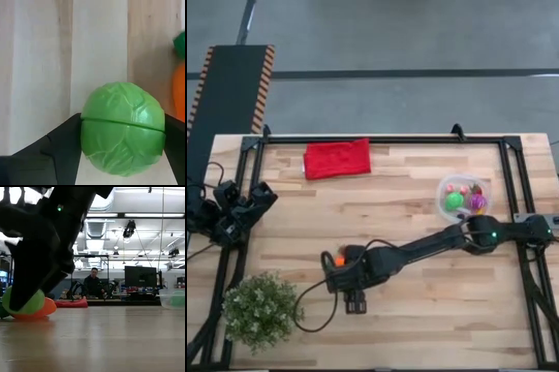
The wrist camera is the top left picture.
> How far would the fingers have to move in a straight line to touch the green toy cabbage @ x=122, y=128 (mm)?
Around 28 millimeters to the green toy cabbage @ x=122, y=128.
